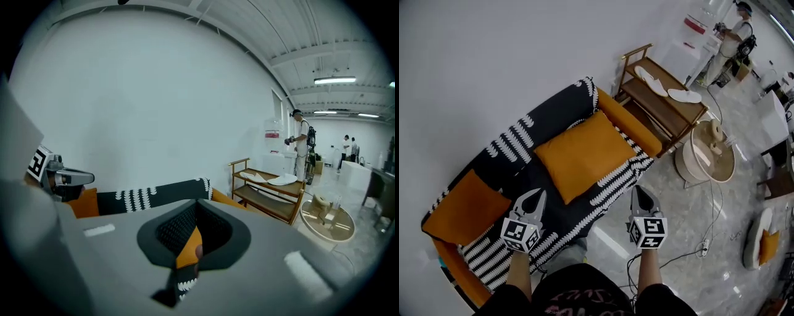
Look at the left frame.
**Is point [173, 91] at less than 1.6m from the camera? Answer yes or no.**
Yes

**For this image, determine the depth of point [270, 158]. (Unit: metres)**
1.061m

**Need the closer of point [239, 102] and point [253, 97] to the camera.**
Point [239, 102]

